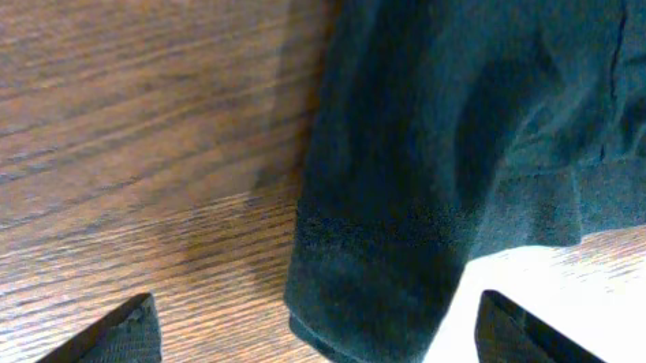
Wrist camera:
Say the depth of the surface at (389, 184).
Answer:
0.119 m
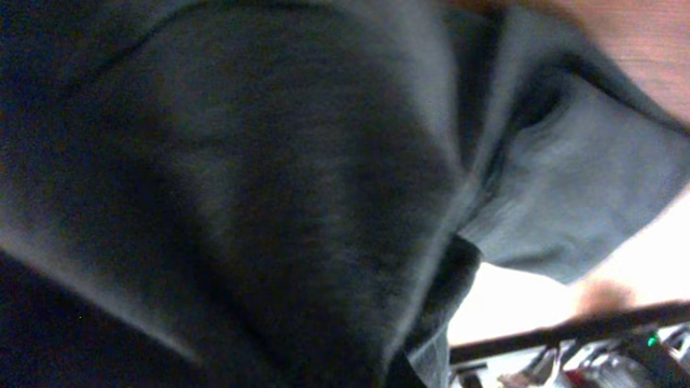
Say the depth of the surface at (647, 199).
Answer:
0.295 m
